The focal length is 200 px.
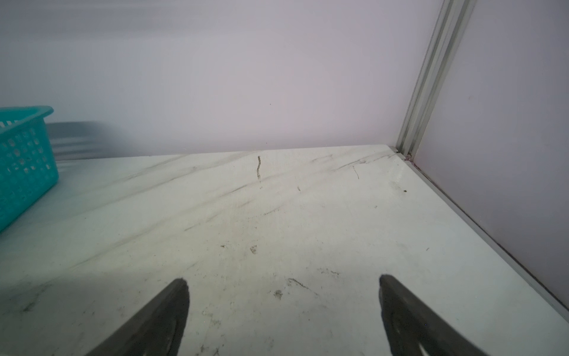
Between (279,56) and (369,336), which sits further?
(279,56)

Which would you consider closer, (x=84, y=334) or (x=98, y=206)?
(x=84, y=334)

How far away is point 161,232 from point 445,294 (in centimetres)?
32.1

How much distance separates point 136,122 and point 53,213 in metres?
0.183

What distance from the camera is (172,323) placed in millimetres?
79

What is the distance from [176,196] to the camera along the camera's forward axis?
30.4cm

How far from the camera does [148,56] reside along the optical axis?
33.2 centimetres

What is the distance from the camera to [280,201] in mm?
297

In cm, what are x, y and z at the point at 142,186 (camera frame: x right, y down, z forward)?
(-22.4, 2.2, 32.4)

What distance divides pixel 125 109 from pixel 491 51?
1.953 ft

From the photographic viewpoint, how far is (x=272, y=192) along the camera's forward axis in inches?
12.29

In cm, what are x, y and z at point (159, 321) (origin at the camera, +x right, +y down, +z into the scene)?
(-4.3, 4.9, 7.0)

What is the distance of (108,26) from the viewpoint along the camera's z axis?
0.307m

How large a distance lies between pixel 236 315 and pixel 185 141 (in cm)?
33.2

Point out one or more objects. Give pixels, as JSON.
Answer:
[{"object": "teal basket", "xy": [24, 160]}]

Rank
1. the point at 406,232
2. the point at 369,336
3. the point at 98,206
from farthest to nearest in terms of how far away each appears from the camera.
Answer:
1. the point at 98,206
2. the point at 406,232
3. the point at 369,336

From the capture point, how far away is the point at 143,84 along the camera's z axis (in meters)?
0.352

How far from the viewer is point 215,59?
342 mm
